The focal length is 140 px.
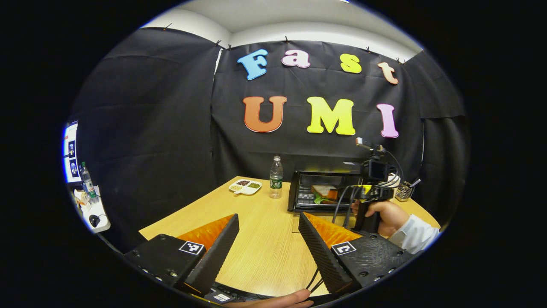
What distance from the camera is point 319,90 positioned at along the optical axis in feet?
2.83

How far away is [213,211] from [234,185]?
26.3 cm

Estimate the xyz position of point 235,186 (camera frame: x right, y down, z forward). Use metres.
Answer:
(-0.195, 0.179, 0.693)

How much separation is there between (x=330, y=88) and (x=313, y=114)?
29.5cm

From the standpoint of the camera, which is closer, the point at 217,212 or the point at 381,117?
the point at 217,212

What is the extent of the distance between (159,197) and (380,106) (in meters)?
1.72

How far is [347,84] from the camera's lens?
31.88 inches

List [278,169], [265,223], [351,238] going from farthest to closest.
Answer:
1. [278,169]
2. [265,223]
3. [351,238]

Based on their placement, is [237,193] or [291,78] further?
[291,78]

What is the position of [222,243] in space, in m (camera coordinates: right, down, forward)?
(-0.040, 0.079, 0.085)

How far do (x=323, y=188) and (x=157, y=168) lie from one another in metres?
0.93

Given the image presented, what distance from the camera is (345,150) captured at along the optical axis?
2.813 ft

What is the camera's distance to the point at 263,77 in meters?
0.90

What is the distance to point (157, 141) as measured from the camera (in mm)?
597

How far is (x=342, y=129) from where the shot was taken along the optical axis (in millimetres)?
851

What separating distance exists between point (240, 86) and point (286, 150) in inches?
26.72

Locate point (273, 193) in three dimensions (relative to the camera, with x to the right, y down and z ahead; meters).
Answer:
(0.008, 0.199, 0.629)

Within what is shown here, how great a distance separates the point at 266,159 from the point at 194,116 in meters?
0.62

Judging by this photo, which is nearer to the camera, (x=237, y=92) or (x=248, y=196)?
(x=248, y=196)

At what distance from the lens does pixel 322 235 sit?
92 mm

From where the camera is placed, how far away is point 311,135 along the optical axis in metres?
0.90

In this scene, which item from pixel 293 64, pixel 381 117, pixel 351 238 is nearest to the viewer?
pixel 351 238

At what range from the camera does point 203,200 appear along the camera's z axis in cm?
54.5
